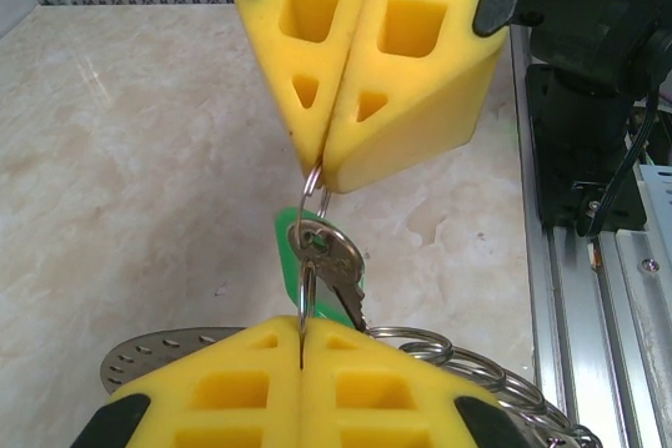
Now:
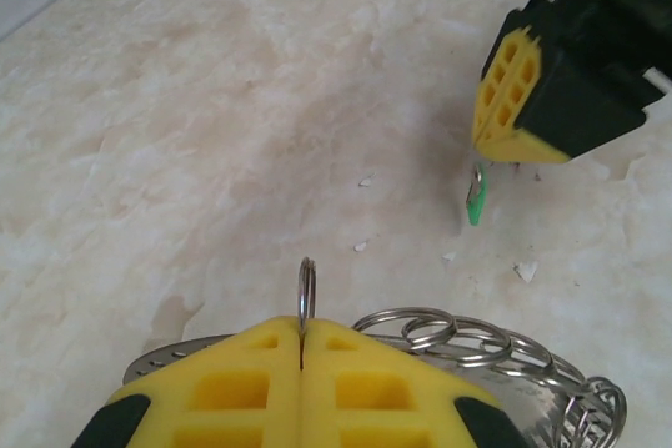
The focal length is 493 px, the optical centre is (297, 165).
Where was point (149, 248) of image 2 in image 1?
[8, 411]
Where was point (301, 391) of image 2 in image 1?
on the gripper
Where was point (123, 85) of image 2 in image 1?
out of view
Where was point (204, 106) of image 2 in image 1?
[53, 241]
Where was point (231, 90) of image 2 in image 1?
[80, 219]
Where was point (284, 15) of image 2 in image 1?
[125, 134]
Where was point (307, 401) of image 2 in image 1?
on the gripper
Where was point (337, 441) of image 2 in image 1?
on the gripper
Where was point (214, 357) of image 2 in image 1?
on the gripper
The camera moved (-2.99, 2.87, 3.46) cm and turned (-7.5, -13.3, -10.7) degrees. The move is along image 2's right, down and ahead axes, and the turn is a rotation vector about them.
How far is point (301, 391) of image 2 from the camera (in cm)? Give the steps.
In image 1: it moves with the camera, so can't triangulate
Estimated depth ≈ 6.6 cm
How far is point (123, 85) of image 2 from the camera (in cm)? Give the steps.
In image 1: out of view, so can't triangulate
Estimated depth ≈ 47.4 cm
